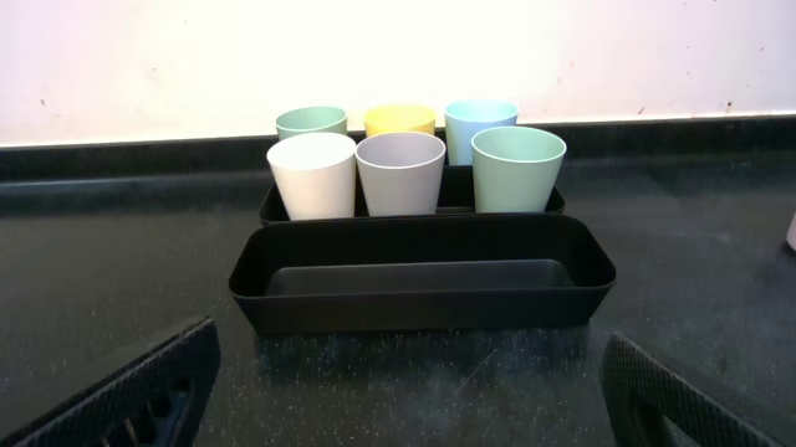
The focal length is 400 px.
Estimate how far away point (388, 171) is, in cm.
33.3
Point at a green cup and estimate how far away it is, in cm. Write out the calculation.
Location: (506, 167)
Edges: (474, 169), (559, 169)
Size in pixels = 559 - 474 = 85 px
Physical size: about 7.1 cm
Depth = focal length * physical size / size in pixels = 400 * 7.1 / 85 = 33.4 cm
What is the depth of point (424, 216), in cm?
33.8
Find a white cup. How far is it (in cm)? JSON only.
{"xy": [321, 150], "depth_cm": 38.9}
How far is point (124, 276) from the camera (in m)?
0.366
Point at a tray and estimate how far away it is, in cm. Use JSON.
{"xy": [485, 271], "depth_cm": 34.4}
